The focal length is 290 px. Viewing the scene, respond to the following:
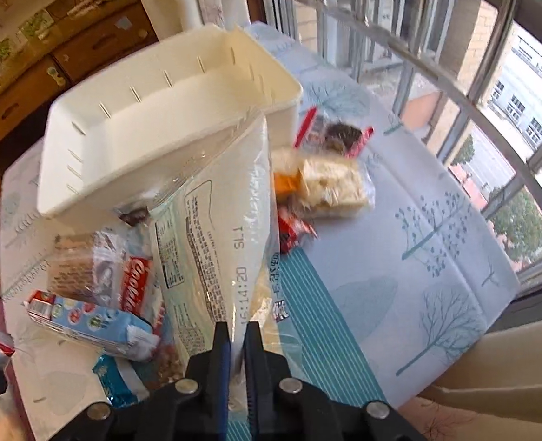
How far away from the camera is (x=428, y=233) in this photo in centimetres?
27.3

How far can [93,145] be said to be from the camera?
38.9 centimetres

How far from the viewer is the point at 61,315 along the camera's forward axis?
21.5 centimetres

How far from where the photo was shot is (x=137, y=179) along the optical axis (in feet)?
0.801

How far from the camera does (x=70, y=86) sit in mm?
710

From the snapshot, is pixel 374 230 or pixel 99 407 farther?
pixel 374 230

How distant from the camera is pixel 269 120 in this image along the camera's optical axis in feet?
0.860

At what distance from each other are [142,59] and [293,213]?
332mm

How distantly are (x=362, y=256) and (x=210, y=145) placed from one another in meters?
0.180

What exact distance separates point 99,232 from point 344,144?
29.8 centimetres

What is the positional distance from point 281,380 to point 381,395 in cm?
19.6

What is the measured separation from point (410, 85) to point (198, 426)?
0.514m

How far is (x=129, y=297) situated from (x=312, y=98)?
13.94 inches

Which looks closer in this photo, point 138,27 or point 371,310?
point 371,310

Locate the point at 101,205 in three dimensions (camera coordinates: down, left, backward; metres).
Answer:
(-0.019, 0.169, -0.249)

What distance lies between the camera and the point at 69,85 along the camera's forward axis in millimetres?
706

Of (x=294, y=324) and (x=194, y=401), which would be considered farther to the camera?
(x=294, y=324)

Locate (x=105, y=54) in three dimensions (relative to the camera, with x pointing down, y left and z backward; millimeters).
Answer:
(-580, 518, -711)

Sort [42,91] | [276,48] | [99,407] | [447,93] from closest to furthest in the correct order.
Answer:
[99,407] → [447,93] → [276,48] → [42,91]

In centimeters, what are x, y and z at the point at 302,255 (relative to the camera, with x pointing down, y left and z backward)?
(3.4, -3.1, -27.9)

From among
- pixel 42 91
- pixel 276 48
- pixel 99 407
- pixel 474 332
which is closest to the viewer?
pixel 99 407

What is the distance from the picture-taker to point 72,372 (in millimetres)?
242

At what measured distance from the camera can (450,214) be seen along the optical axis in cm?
28.0
